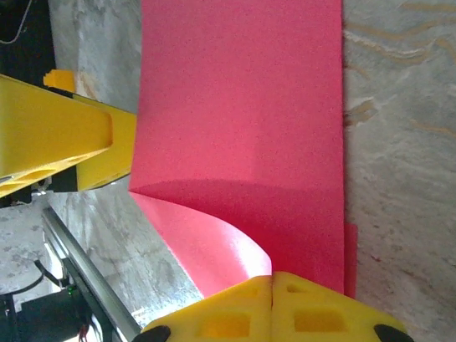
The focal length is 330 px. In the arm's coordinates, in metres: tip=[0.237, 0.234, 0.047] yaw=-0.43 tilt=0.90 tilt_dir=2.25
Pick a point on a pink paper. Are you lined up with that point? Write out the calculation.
Pink paper: at (238, 137)
Where the gripper would land, going straight down: (336, 262)
Offset right in the picture ≈ -0.046 m
Offset up in the picture ≈ 0.044 m
Picture right, in the arm's axes = (cos(yaw), sin(yaw)) = (cos(-0.43), sin(-0.43)) = (0.909, -0.417)
Picture up, in the arm's axes = (-sin(yaw), cos(yaw)) = (0.417, 0.909)
Move = offset right × picture right + offset up × picture up = -0.046 × (0.909, -0.417) + 0.044 × (0.417, 0.909) = (-0.023, 0.059) m
New position = tip + move = (0.237, 0.234) + (-0.023, 0.059) = (0.214, 0.293) m
Distance to move = √((-0.023)² + 0.059²) = 0.063 m
Lined up (within 0.02 m)? 0.063 ≥ 0.02, so no
